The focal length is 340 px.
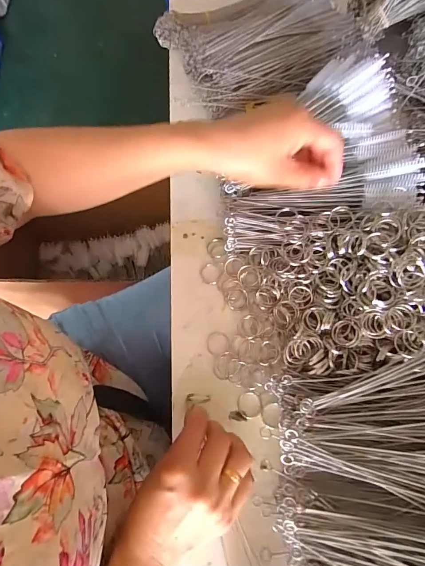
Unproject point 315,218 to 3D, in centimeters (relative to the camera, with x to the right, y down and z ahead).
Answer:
(11.3, -7.0, 37.0)

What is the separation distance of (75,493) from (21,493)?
0.043 meters

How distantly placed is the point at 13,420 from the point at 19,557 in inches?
2.65

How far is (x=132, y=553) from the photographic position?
0.254 m

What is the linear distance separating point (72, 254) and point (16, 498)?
1.019 m

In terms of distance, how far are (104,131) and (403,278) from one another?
31.2cm

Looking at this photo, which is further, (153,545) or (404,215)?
(404,215)

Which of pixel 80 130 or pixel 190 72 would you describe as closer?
pixel 80 130

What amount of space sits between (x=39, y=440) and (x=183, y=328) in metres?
0.184

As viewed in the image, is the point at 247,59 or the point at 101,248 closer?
the point at 247,59

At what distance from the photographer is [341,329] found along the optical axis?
351mm

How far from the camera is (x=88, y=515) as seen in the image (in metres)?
0.229

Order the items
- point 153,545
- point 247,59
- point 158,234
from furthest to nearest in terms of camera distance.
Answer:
point 158,234
point 247,59
point 153,545

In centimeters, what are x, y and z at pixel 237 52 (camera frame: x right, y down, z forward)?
(3.5, -31.3, 45.3)

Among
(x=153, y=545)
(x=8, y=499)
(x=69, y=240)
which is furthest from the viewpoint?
(x=69, y=240)

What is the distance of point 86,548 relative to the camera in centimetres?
21.4

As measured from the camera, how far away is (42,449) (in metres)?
0.211

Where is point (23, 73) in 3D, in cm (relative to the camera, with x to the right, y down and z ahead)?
(-86.2, -96.1, 152.8)

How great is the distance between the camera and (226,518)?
0.272 meters

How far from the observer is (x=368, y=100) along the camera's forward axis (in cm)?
37.3

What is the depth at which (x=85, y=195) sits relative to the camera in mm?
347

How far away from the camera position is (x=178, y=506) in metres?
0.261

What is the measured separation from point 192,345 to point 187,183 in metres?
0.203
